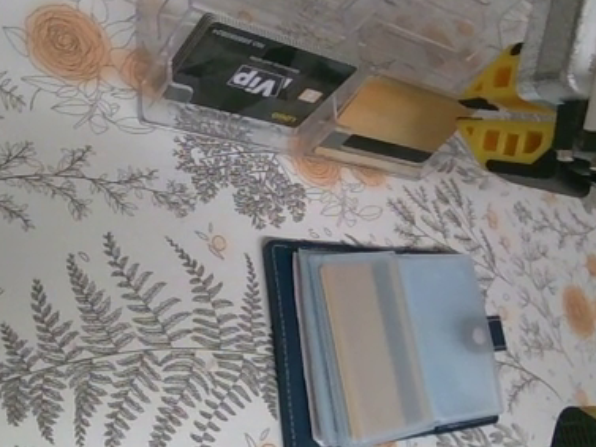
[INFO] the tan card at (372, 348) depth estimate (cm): 32
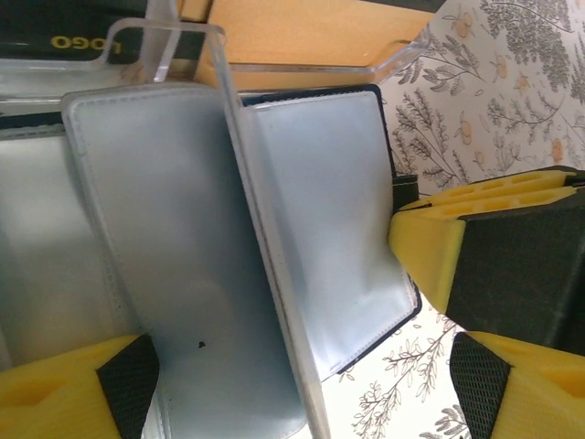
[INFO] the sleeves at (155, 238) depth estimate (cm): 9
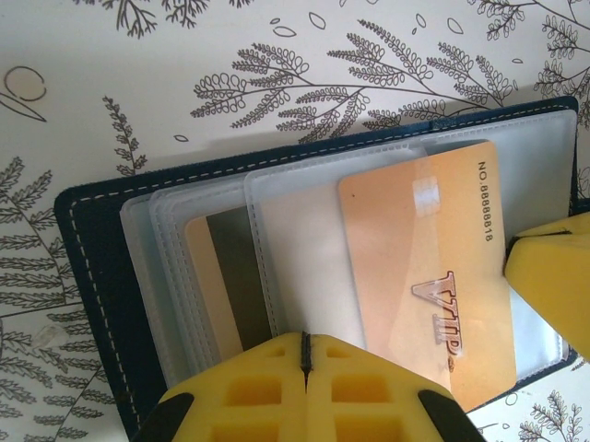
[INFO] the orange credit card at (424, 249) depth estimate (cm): 10
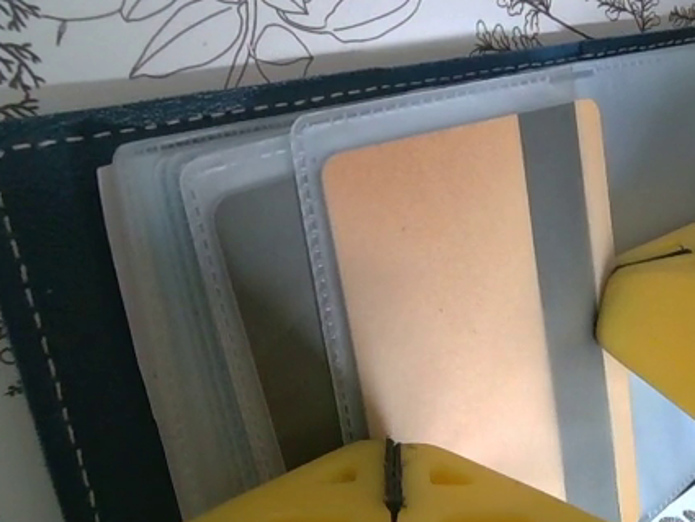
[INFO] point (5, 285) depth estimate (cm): 8
